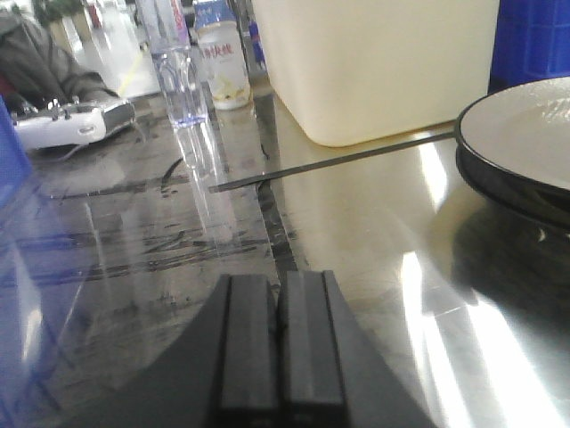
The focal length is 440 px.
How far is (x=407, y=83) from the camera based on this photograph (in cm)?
47.3

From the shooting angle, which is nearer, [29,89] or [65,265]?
[65,265]

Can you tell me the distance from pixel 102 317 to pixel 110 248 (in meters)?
0.09

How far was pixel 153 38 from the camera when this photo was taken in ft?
2.03

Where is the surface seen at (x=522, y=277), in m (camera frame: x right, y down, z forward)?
(0.164, 0.055, 0.292)

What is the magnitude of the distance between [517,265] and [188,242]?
0.848 feet

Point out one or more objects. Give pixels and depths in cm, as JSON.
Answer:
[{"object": "white controller", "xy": [72, 120], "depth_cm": 60.8}, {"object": "disk", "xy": [525, 134], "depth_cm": 35.2}, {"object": "small white bottle", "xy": [221, 62], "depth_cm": 67.1}]

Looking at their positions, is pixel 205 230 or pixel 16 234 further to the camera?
pixel 16 234

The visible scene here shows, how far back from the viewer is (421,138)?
1.624 ft

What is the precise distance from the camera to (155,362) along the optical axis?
0.249 ft

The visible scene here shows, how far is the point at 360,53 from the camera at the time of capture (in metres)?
0.45

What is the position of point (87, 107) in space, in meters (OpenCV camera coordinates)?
(-0.275, -0.128, 0.656)

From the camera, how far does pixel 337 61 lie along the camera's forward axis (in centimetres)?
44.9

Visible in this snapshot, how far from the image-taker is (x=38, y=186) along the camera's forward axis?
1.834 feet

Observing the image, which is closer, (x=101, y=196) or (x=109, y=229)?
(x=109, y=229)

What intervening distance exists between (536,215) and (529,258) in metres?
0.05

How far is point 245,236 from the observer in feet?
1.27

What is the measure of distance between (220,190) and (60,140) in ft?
0.94
